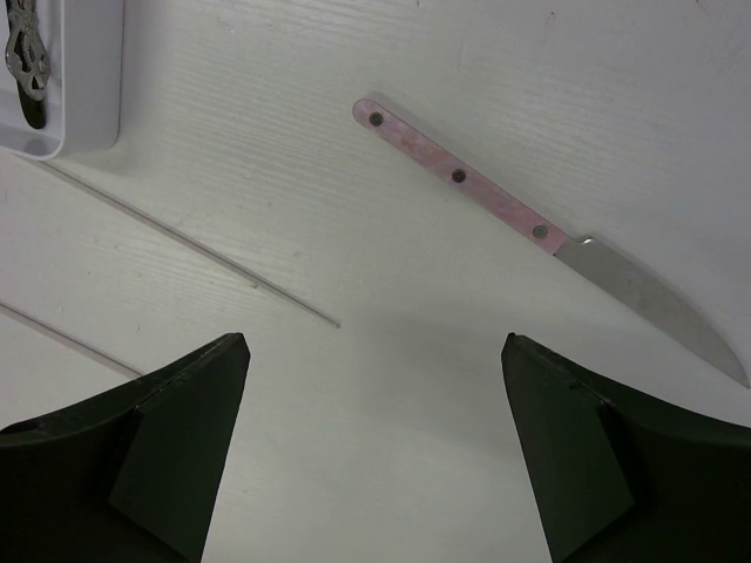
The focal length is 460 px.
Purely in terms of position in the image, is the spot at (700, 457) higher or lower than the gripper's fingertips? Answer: lower
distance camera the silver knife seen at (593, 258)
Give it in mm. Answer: 220
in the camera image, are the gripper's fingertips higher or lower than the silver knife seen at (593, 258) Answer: lower
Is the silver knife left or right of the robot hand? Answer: right
